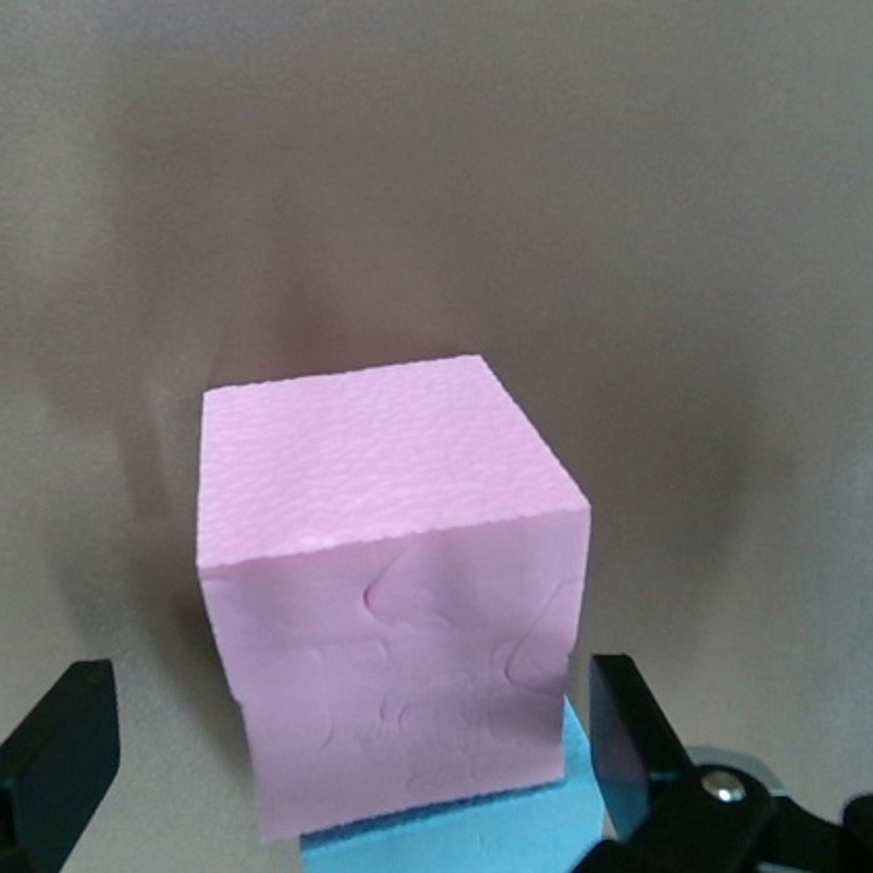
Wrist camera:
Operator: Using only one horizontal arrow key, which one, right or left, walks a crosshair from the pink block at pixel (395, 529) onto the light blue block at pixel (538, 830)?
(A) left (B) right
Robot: (B)
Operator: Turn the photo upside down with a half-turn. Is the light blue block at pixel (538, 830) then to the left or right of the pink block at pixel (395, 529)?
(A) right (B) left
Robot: (B)
